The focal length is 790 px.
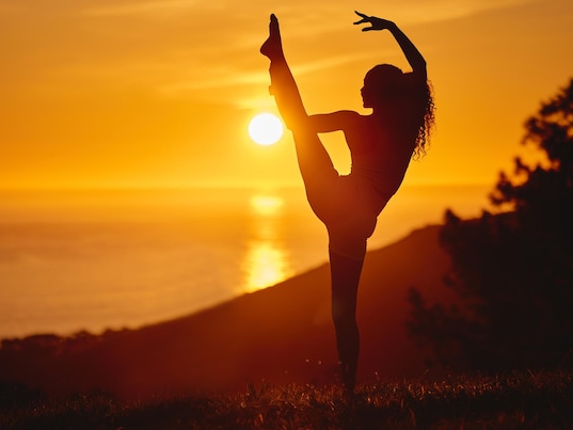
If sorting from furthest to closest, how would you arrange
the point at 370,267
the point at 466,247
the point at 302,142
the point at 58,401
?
the point at 370,267
the point at 466,247
the point at 58,401
the point at 302,142

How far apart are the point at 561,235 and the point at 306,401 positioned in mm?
18379

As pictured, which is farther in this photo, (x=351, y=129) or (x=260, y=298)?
(x=260, y=298)

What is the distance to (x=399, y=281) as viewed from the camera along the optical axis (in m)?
46.3

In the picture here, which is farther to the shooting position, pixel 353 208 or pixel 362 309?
pixel 362 309

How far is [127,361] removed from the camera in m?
43.8

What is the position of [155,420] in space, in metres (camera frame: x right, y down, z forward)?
(-1.11, 1.74, 6.73)

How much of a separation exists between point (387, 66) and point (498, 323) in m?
19.0

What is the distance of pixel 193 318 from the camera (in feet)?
171

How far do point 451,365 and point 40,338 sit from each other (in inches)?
1385

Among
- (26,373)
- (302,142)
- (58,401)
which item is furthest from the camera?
(26,373)

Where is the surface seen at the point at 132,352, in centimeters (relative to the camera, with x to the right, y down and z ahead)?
(-881, 790, 4577)

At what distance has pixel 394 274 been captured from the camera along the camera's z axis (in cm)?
4749

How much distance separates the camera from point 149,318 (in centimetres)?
7120

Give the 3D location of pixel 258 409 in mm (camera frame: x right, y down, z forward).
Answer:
(-224, 1572, 6436)

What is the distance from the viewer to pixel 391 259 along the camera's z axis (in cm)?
4955

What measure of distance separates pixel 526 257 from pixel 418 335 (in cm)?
418

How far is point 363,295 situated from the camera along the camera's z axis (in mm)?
45543

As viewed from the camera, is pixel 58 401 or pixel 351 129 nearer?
pixel 351 129

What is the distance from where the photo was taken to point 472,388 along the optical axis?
671cm

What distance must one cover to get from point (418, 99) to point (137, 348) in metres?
42.3

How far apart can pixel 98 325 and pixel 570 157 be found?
57.2m

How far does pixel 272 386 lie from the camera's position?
755 cm
